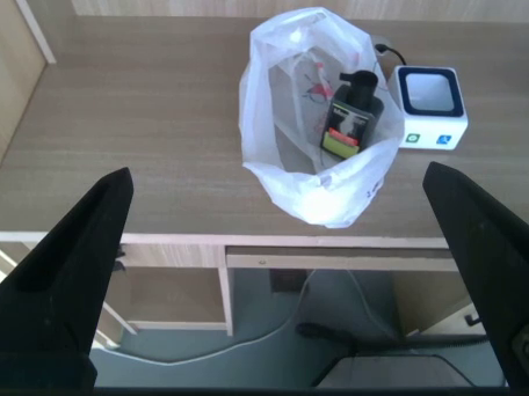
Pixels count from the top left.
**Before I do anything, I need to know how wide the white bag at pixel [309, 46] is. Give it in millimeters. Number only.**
213

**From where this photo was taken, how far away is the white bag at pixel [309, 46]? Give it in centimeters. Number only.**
59.1

